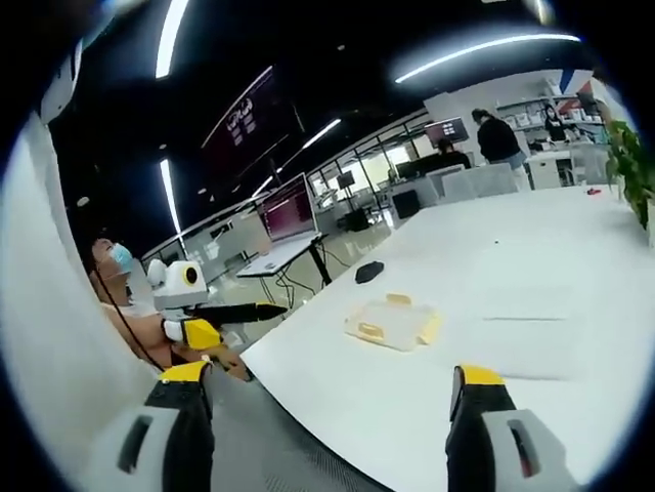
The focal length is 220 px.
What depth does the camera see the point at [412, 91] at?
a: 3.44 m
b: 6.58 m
a
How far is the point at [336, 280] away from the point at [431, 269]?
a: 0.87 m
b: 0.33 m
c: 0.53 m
b
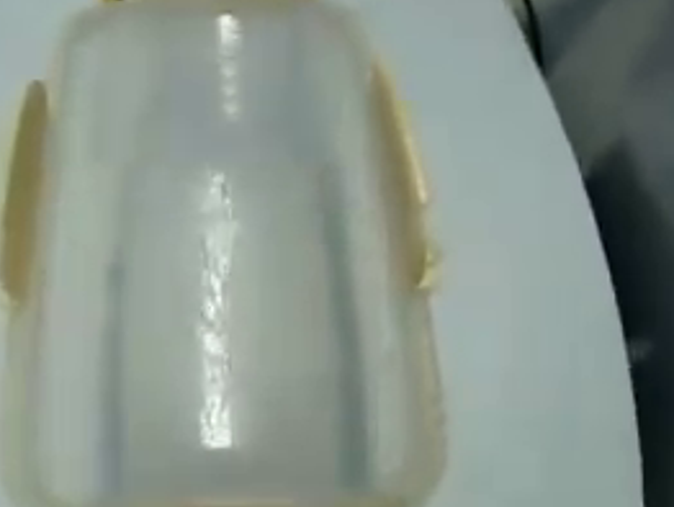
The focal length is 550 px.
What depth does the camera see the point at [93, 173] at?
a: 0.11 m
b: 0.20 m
b
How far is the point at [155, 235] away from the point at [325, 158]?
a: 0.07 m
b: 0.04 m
a
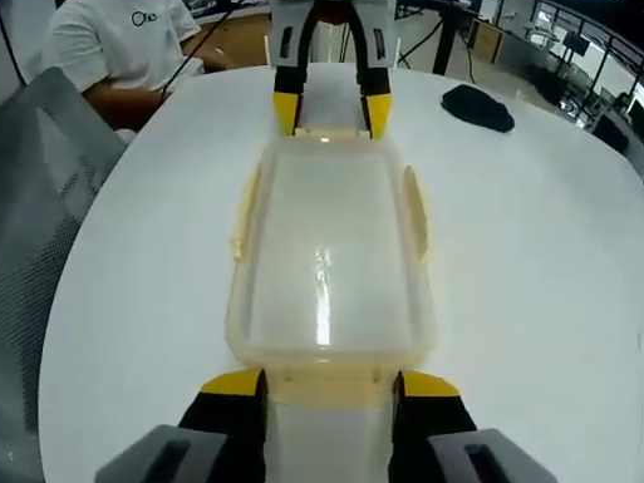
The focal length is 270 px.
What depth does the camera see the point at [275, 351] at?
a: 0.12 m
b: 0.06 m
a
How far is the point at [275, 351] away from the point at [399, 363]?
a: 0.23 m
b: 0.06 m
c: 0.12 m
b
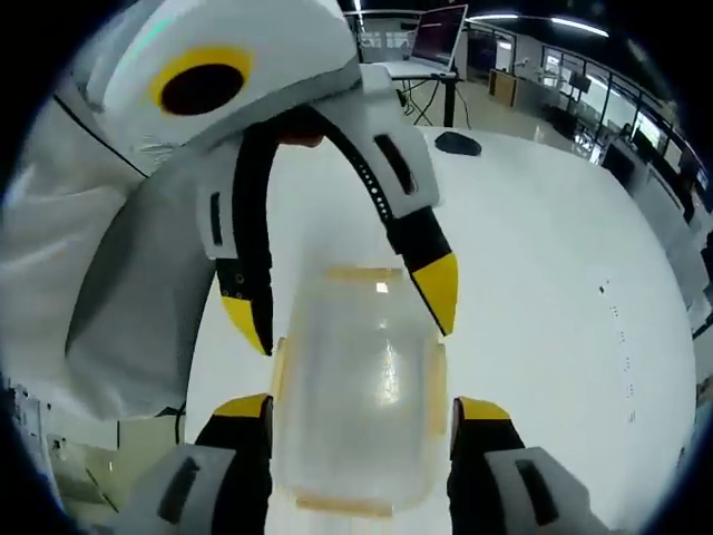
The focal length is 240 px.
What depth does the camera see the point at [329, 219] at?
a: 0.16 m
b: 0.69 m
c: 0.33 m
c
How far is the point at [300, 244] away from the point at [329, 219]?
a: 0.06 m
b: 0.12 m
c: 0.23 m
a
